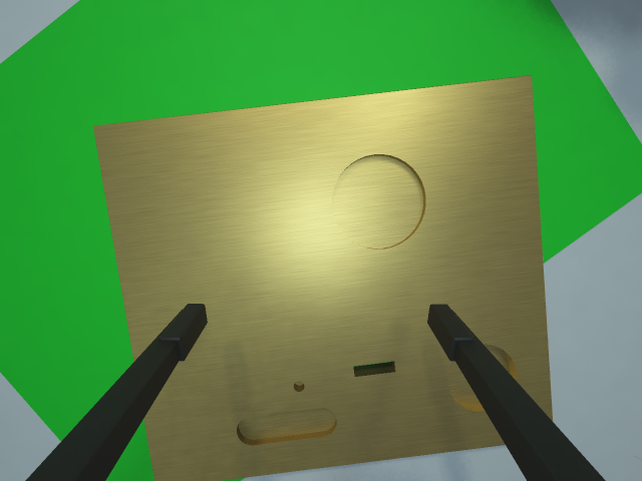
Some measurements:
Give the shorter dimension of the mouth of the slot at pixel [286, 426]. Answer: Around 1.3 centimetres.
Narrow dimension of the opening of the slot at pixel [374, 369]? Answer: Around 0.5 centimetres.
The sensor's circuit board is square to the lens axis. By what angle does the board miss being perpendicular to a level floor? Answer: Around 86°.
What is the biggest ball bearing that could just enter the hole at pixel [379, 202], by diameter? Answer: Around 4.0 centimetres.
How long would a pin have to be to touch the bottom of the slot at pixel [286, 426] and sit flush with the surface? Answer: Around 0.3 centimetres.
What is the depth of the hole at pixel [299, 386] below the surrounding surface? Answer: Around 0.5 centimetres.
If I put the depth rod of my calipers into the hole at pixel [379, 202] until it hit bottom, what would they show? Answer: Around 0.3 centimetres.
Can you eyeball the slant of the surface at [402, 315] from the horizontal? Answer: Around 0°.
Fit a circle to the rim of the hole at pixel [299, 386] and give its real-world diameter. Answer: Around 0.5 centimetres.
